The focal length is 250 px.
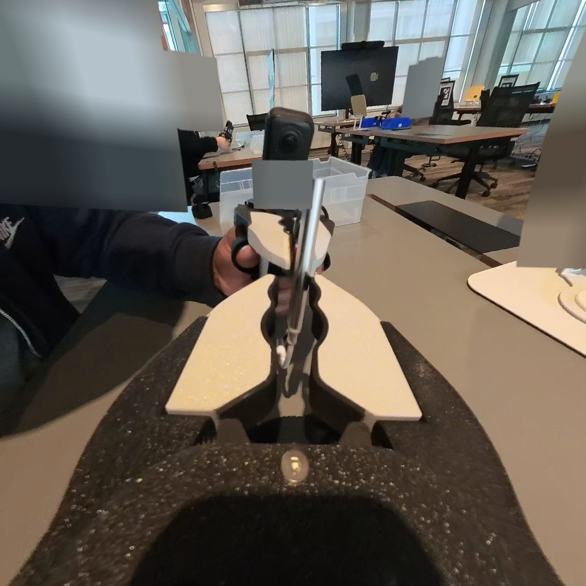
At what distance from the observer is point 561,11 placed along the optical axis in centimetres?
469.5

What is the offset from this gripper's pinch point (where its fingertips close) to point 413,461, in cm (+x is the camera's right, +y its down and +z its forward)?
(2.6, 4.6, -8.9)

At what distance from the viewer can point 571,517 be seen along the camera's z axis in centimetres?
14.1

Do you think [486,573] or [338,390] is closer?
[486,573]

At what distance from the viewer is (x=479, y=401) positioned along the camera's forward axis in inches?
7.83

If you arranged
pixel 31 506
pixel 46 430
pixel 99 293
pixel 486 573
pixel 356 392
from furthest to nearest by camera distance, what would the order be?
pixel 99 293, pixel 46 430, pixel 31 506, pixel 356 392, pixel 486 573

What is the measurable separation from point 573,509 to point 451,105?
528.7cm

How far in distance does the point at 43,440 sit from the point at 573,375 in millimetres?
449

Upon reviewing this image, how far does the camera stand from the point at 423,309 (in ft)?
0.957

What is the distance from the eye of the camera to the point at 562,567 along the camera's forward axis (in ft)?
0.417

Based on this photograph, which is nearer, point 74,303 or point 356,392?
point 356,392

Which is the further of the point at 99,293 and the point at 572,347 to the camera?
the point at 99,293

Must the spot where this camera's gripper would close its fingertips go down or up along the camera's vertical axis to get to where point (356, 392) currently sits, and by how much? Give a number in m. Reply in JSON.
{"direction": "down", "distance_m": 0.036}

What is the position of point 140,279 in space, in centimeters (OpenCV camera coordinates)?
(-20.8, -1.9, 33.5)

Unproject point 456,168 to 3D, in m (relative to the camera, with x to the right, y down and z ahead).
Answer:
(2.627, -2.003, 3.960)

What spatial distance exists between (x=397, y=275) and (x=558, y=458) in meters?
0.234

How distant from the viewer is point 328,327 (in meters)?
0.092

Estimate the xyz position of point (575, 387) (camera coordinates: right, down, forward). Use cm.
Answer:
(23.1, 7.7, 20.1)

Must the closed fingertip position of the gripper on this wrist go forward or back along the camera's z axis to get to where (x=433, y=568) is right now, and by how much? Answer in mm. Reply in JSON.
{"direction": "back", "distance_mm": 106}

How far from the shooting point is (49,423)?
0.217 m

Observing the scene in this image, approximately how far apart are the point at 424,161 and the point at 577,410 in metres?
5.465

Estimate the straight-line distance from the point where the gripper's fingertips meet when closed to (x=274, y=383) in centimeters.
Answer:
7.8

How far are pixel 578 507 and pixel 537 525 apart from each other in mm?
30

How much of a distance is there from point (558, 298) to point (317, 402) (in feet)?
1.173

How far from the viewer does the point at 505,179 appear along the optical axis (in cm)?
327.5

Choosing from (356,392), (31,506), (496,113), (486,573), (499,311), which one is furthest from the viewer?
(496,113)

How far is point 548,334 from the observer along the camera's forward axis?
9.68 inches
